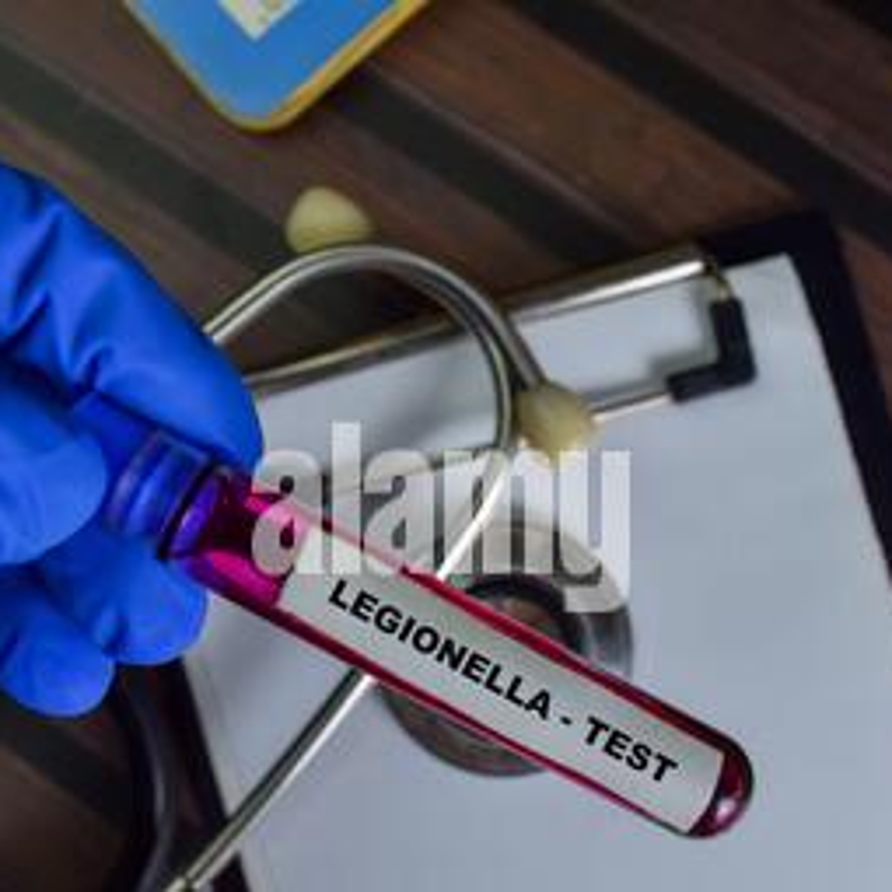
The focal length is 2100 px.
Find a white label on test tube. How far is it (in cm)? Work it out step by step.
Position in the image: (498, 680)
Opposite edges: (295, 564), (708, 799)
Size in pixels = √((708 - 295)² + (799 - 564)²) = 475 px
Physical size ≈ 7.0 cm
Distance = focal length × physical size / size in pixels = 2100 × 7.0 / 475 = 30.9 cm
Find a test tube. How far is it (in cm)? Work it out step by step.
Position in the image: (414, 634)
Opposite edges: (78, 411), (743, 809)
Size in pixels = √((743 - 78)² + (809 - 411)²) = 775 px
Physical size ≈ 11.6 cm
Distance = focal length × physical size / size in pixels = 2100 × 11.6 / 775 = 31.4 cm
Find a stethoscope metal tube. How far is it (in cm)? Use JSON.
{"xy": [351, 687], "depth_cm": 39.1}
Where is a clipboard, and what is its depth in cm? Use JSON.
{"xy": [732, 648], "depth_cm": 42.2}
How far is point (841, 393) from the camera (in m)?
0.419
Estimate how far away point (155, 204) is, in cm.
42.8
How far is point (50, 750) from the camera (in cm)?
43.4
